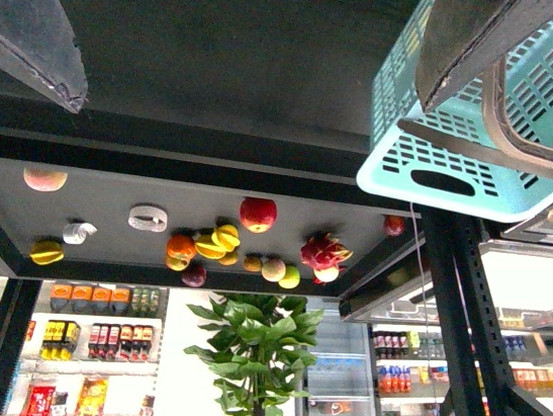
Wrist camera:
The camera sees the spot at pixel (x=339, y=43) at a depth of 0.592 m.
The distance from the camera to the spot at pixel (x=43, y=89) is 0.086 m.
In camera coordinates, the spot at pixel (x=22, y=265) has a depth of 1.302 m.
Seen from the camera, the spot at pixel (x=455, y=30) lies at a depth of 0.078 m.
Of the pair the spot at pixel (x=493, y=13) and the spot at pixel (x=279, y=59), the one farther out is the spot at pixel (x=279, y=59).
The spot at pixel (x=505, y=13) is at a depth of 0.064 m.
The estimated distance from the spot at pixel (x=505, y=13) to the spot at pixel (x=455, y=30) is 0.014 m.
